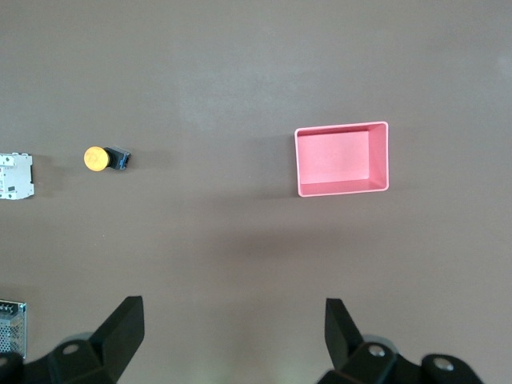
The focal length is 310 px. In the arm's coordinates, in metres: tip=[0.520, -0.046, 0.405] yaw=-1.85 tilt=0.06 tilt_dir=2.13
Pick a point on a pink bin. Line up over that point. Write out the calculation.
Pink bin: pixel (342, 159)
Going straight down, the gripper lands at: (258, 190)
Error right in the image ~ 0.150 m
Error up in the image ~ 0.057 m
Image right, in the arm's axes = (cos(yaw), sin(yaw)) = (cos(-1.85), sin(-1.85)) = (-0.276, -0.961)
Image up, in the arm's axes = (-sin(yaw), cos(yaw)) = (0.961, -0.276)
Move = error right * image right + error up * image up = 0.150 * (-0.276, -0.961) + 0.057 * (0.961, -0.276) = (0.013, -0.160) m
New position = tip + move = (0.520, -0.046) + (0.013, -0.160) = (0.533, -0.206) m
Distance to move = sqrt(0.013**2 + (-0.160)**2) = 0.161 m
Already lined up (within 0.02 m)? 0.161 >= 0.02, so no
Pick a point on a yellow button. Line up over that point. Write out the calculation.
Yellow button: pixel (97, 159)
Going straight down, the gripper lands at: (258, 190)
Error right in the image ~ -0.251 m
Error up in the image ~ 0.063 m
Image right, in the arm's axes = (cos(yaw), sin(yaw)) = (cos(-1.85), sin(-1.85)) = (-0.276, -0.961)
Image up, in the arm's axes = (-sin(yaw), cos(yaw)) = (0.961, -0.276)
Move = error right * image right + error up * image up = -0.251 * (-0.276, -0.961) + 0.063 * (0.961, -0.276) = (0.130, 0.224) m
New position = tip + move = (0.520, -0.046) + (0.130, 0.224) = (0.650, 0.178) m
Distance to move = sqrt(0.130**2 + 0.224**2) = 0.259 m
Already lined up (within 0.02 m)? 0.259 >= 0.02, so no
